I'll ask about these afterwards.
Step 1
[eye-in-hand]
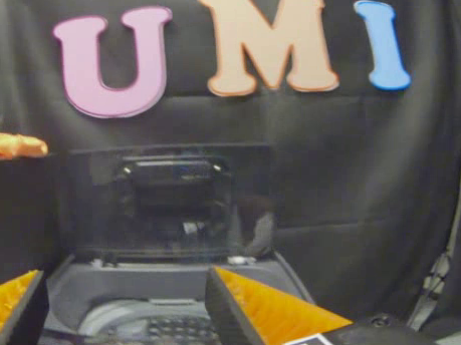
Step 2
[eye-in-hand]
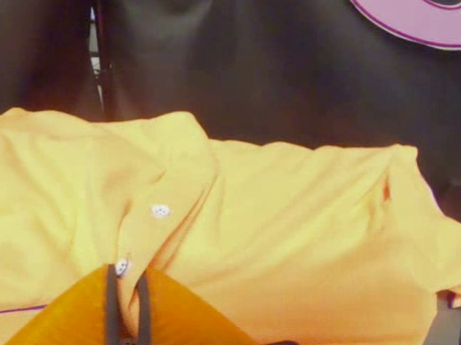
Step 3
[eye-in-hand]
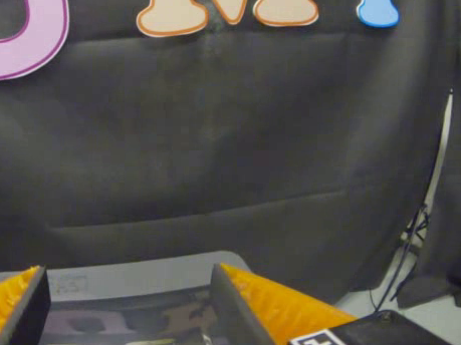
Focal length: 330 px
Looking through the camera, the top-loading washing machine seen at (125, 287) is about 38.3 cm away.
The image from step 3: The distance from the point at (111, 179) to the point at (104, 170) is 2.2 cm.
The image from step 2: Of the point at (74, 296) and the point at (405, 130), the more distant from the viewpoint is the point at (405, 130).
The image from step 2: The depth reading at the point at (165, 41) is 46.6 cm.
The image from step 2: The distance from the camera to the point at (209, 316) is 10.6 cm.
